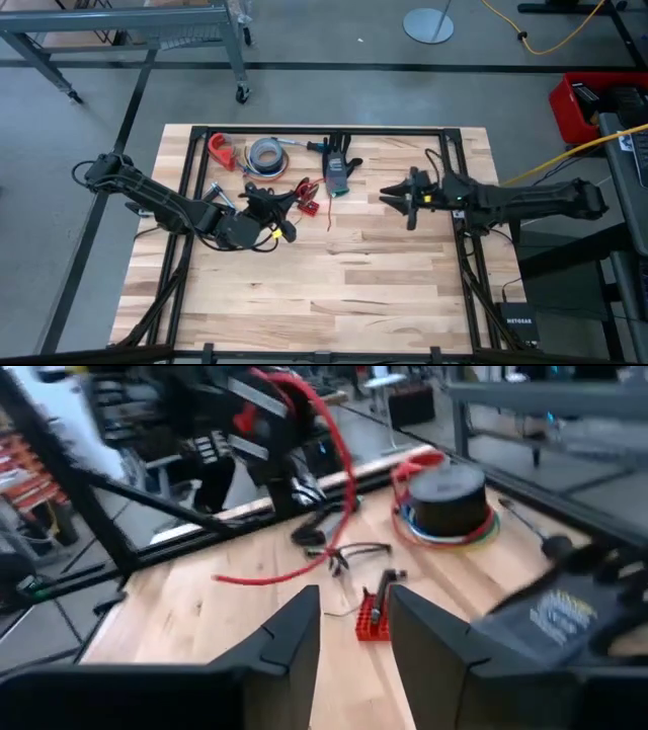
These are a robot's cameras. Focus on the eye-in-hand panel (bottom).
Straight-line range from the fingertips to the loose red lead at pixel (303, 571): 42 cm.
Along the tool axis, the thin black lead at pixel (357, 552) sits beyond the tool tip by 38 cm.
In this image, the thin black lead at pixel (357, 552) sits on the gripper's right.
